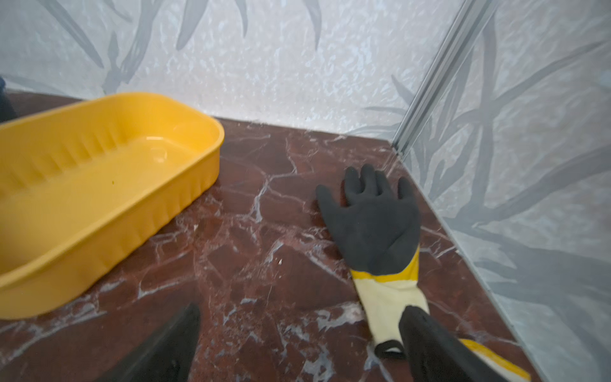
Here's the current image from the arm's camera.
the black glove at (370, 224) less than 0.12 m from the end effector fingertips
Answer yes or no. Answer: no
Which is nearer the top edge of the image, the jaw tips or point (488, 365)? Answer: the jaw tips
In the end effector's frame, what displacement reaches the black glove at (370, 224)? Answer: right by 0.085 m, down by 0.061 m and forward by 0.154 m
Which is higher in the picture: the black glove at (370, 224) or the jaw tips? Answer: the black glove at (370, 224)
